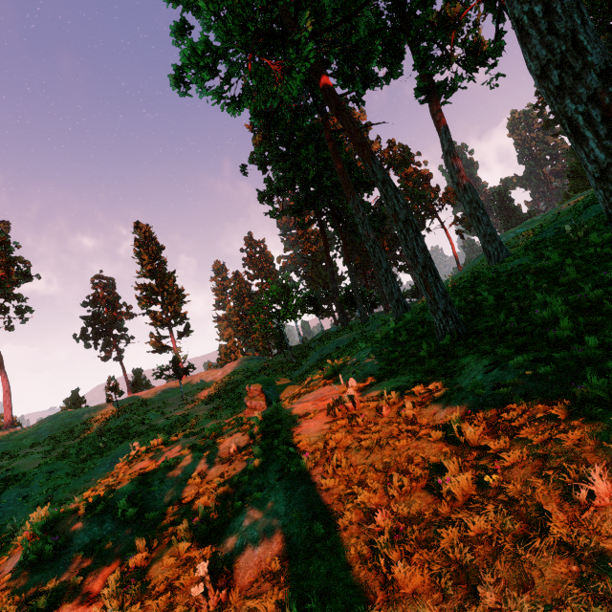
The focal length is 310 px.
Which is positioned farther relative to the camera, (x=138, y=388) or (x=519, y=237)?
(x=138, y=388)

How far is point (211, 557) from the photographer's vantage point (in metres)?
4.95

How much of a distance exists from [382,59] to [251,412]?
25.5 m

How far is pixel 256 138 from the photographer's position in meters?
37.8

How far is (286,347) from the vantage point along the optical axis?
33.3m

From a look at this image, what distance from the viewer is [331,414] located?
7551 millimetres

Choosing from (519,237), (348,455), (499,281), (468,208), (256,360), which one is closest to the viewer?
(348,455)

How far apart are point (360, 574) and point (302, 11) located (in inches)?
721

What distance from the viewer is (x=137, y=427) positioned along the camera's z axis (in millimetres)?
22266

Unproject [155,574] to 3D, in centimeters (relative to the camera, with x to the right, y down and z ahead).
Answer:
(-263, 468, 534)

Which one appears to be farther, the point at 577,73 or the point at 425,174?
the point at 425,174

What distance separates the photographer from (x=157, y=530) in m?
6.57

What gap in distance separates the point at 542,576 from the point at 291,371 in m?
22.1

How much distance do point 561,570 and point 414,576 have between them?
133 cm

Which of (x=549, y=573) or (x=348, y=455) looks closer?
(x=549, y=573)

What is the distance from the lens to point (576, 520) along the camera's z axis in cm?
272

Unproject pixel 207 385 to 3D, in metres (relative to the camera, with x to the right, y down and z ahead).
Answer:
(-11.96, 9.65, 36.97)

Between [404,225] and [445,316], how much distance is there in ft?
9.40

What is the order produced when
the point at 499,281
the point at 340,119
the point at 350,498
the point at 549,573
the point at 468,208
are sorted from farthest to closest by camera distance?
the point at 468,208 > the point at 499,281 > the point at 340,119 > the point at 350,498 > the point at 549,573

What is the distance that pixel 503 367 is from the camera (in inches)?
215

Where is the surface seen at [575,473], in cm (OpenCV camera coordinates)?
(265, 165, 302)

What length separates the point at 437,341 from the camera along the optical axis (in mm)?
8930

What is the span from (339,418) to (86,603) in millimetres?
5569
